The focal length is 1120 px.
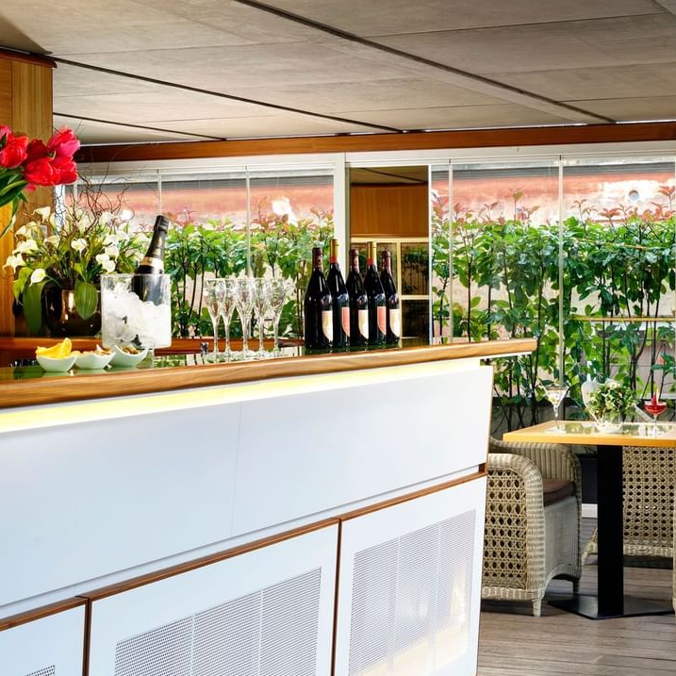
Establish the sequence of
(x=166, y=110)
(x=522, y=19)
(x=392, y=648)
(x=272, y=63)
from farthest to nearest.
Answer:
(x=166, y=110), (x=272, y=63), (x=522, y=19), (x=392, y=648)

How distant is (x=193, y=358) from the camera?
301cm

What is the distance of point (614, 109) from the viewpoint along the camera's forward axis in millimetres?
7606

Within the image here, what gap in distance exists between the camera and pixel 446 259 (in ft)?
29.9

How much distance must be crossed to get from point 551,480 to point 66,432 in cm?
401

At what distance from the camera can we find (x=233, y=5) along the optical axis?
14.5 feet

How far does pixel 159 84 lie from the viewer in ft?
20.8

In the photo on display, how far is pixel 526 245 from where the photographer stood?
8938 mm

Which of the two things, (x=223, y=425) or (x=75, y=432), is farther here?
(x=223, y=425)

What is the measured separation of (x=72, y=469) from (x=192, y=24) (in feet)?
9.79

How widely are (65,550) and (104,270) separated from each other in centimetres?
292

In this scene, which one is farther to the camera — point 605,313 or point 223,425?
point 605,313

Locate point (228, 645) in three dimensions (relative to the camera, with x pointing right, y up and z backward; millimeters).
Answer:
(-278, -781, -2836)

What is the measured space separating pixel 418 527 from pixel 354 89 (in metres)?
3.57

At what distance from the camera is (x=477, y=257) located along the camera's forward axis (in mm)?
9056

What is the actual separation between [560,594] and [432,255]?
389 cm

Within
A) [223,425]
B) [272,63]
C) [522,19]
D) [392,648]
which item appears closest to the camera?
[223,425]

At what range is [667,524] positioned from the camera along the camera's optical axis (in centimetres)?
637

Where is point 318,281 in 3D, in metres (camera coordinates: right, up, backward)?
(-0.07, 0.20, -3.98)

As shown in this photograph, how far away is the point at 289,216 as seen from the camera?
30.7 ft

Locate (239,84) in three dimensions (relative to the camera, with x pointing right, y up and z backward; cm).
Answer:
(-57, 145, -639)

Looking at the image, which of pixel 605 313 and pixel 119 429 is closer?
pixel 119 429

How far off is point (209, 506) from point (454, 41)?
10.3ft
